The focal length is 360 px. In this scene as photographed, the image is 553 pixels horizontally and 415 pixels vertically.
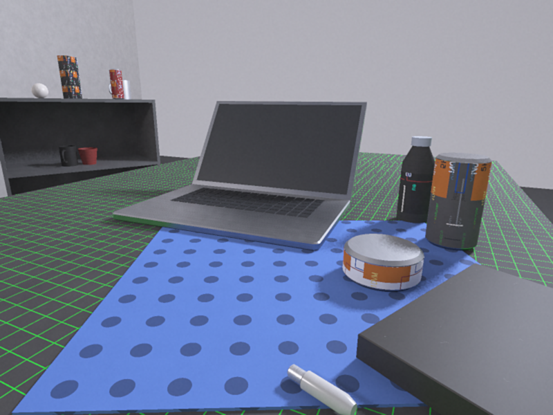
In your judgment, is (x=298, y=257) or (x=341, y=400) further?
(x=298, y=257)

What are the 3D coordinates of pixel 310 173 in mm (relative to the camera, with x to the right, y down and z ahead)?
(67, -67, 711)

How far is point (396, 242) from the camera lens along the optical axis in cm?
40.5

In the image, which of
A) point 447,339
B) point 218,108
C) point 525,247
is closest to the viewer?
point 447,339

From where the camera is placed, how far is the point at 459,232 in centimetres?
46.1

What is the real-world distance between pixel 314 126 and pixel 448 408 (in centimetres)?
60.3

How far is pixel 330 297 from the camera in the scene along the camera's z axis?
35.5 cm

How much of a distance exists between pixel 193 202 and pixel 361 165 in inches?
25.82

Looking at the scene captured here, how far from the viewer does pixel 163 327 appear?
1.004 feet

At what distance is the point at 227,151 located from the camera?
0.790m

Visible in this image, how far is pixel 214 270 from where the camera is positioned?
410mm

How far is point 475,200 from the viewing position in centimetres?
44.9

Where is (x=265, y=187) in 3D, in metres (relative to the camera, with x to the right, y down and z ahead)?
(-0.023, -0.041, 0.732)

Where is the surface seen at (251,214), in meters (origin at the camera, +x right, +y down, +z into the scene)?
(-0.040, 0.012, 0.577)

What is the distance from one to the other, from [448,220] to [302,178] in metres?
0.314

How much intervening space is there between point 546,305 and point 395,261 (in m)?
0.127

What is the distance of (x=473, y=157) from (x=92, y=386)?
46.8 cm

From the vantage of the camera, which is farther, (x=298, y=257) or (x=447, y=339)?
(x=298, y=257)

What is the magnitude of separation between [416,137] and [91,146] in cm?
181.8

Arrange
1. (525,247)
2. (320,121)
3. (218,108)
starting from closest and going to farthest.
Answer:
(525,247)
(320,121)
(218,108)

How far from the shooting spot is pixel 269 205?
628 mm

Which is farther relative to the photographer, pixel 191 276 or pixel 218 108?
pixel 218 108

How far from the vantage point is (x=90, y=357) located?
270mm
